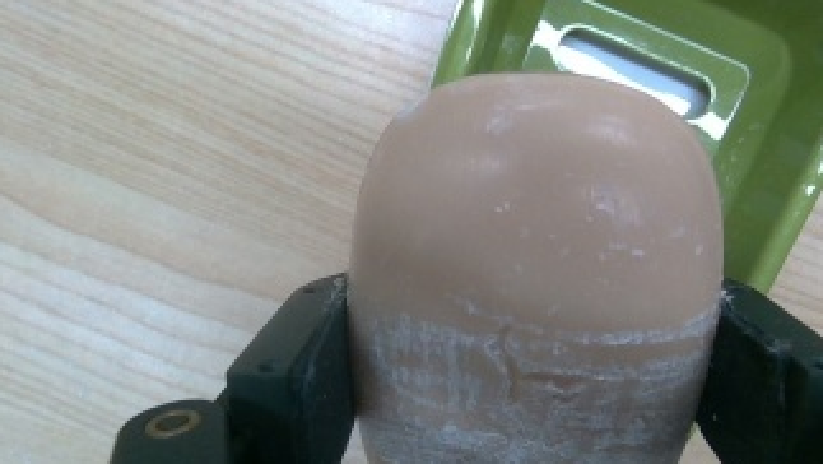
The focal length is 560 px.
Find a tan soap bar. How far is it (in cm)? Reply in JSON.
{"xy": [536, 258], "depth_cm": 6.9}
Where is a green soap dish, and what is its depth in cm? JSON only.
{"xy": [758, 59], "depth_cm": 14.2}
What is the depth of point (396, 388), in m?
0.080
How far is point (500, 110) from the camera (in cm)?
6.9
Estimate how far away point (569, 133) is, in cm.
6.8
